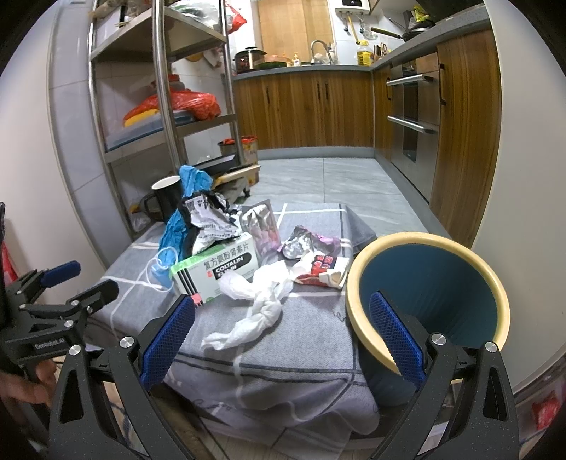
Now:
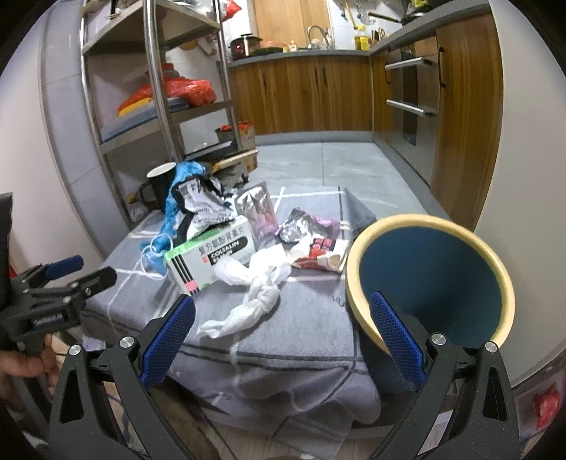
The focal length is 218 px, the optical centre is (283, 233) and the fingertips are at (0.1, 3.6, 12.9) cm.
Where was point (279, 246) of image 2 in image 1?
[282, 262]
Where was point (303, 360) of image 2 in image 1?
[305, 372]
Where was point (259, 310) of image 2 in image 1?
[262, 324]
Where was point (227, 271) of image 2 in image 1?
[231, 286]
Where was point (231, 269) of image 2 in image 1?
[235, 284]
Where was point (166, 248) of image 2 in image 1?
[172, 262]
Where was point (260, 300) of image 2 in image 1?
[264, 315]
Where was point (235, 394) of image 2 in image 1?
[236, 404]
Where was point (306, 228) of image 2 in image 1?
[308, 245]
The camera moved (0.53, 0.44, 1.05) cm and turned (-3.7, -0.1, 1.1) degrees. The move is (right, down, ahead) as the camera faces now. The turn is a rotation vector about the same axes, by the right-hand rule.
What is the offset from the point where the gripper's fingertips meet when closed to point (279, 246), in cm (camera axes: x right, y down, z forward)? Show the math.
Same point in image 1: (282, 262)
Lens distortion: small
Corrected for the turn = (282, 262) rotated by (3.7, 0.1, -1.1) degrees = (283, 248)
Disparity in x = 283 - 279 = 4 px, too small to triangulate
Estimated depth ~ 33.7 cm
Right of the camera = (x - centre x) * depth / focal length = (279 - 283) * 33.7 / 218 = -0.6 cm
Down from the camera = (y - centre y) * depth / focal length = (246 - 233) * 33.7 / 218 = 2.0 cm
Offset = (right, down, depth) - fingertips = (-0.6, 2.0, 33.7) - (0.1, 3.6, 12.9) = (-0.7, -1.6, 20.8) cm
Is that point where the fingertips would close? no
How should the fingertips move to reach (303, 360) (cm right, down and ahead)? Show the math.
Same point in image 1: (305, 372)
Lens distortion: too large to triangulate
Estimated depth ~ 20.1 cm
Right of the camera ~ 2.1 cm
Down from the camera ~ 13.3 cm
Offset = (right, down, depth) - fingertips = (2.1, 13.3, 20.1) - (0.1, 3.6, 12.9) = (2.0, 9.7, 7.2) cm
Is that point where the fingertips would close? no
